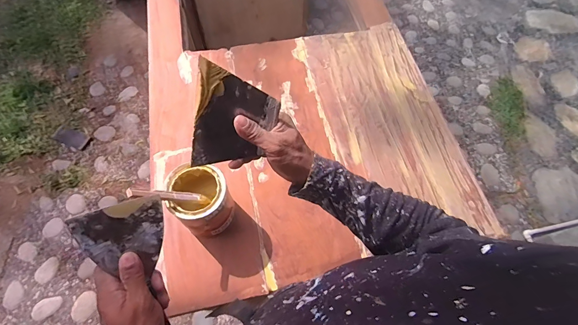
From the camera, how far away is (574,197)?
1.956m

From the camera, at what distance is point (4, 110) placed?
1971mm

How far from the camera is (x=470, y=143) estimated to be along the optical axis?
2068 millimetres

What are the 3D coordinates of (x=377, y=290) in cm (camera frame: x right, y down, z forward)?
(8.7, 12.6, 30.9)

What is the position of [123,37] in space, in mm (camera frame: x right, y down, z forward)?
(-1200, -904, 2269)

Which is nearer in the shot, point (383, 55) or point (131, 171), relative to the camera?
point (383, 55)

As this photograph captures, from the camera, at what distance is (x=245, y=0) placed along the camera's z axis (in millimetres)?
1792

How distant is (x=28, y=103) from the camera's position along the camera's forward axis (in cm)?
199.2

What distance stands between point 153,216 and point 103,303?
104mm

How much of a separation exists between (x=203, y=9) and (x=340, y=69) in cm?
120.4

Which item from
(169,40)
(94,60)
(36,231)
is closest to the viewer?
(169,40)

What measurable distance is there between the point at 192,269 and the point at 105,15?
251.1 cm

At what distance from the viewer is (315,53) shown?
0.897 meters

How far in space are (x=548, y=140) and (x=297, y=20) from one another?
75.32 inches

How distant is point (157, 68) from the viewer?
33.39 inches

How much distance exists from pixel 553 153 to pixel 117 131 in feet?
9.343

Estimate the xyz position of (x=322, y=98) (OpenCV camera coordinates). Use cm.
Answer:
(8.8, -16.9, 82.2)

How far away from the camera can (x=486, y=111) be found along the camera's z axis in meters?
2.154

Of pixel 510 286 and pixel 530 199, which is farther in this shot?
pixel 530 199

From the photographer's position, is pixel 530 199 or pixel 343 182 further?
pixel 530 199

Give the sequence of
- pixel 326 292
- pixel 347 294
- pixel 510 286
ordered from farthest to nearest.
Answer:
1. pixel 326 292
2. pixel 347 294
3. pixel 510 286

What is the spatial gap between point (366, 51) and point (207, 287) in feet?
2.432

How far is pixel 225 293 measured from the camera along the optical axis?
23.37 inches
